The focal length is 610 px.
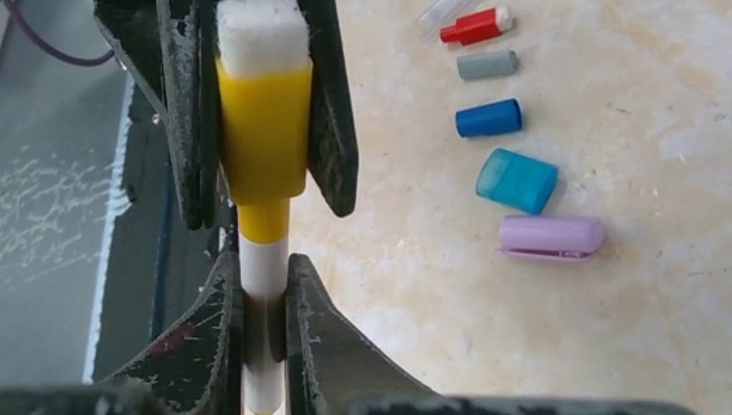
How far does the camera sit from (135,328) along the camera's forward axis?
39.4 centimetres

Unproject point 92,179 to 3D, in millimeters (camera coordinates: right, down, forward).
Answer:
(-235, -24, 496)

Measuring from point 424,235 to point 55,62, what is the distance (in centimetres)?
51.3

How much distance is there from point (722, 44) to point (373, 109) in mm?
180

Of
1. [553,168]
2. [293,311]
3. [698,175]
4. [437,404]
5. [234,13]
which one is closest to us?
[437,404]

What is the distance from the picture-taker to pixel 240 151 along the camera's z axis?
8.8 centimetres

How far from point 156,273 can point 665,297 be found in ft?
0.983

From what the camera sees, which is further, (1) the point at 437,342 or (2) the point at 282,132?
(1) the point at 437,342

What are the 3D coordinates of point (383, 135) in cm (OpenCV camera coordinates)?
(0.9, -4.3, 36.9)

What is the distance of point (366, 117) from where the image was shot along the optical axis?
0.381 metres

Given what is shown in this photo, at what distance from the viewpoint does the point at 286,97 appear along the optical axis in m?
0.083

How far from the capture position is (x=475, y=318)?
296 millimetres

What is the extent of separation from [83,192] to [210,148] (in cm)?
46.6

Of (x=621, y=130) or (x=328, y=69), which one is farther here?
(x=621, y=130)

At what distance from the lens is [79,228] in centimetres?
47.5

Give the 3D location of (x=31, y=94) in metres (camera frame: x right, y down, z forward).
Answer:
(-0.372, -0.125, 0.630)

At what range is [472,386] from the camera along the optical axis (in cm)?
28.4

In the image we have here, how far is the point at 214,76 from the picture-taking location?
83 mm

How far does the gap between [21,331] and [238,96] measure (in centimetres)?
46.8

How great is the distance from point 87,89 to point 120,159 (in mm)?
131

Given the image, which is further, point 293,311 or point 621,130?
point 621,130

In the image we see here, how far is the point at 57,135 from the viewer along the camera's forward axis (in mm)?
561

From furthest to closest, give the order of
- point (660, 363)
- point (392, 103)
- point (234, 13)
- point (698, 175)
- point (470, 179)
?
point (392, 103) > point (470, 179) > point (698, 175) > point (660, 363) > point (234, 13)
